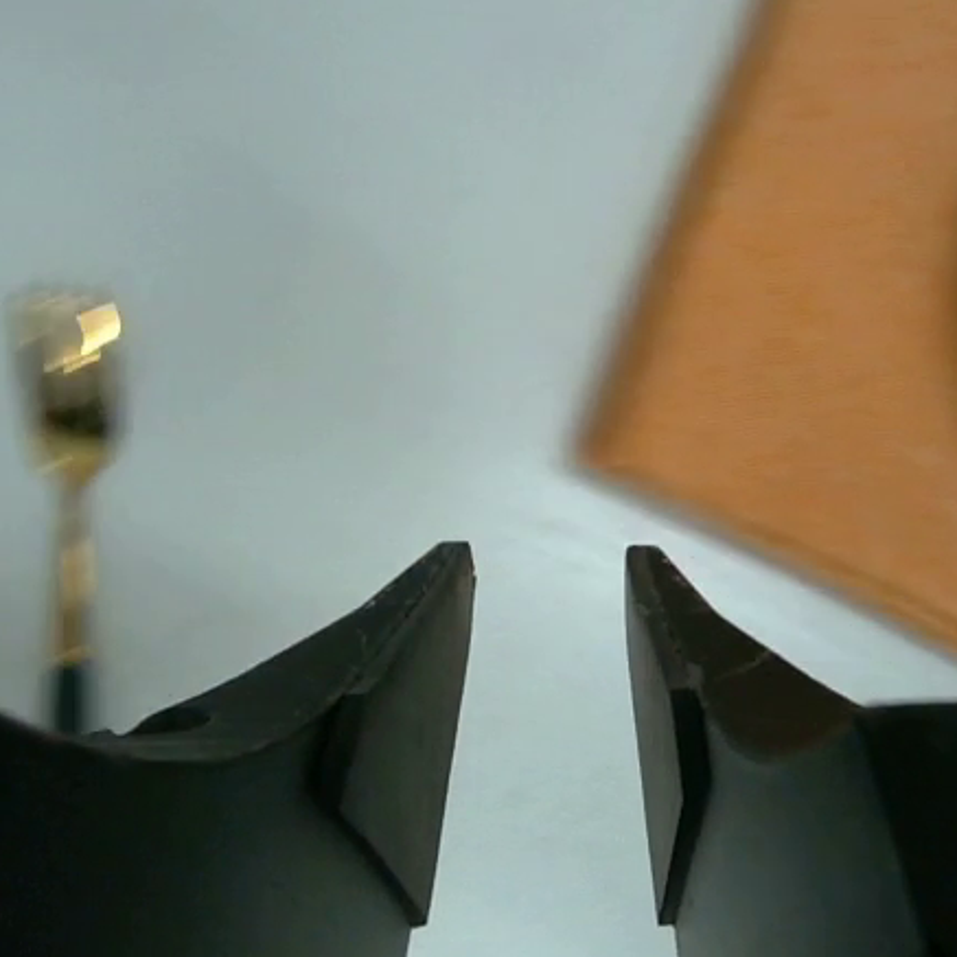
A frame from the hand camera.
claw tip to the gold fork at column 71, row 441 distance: 182 mm
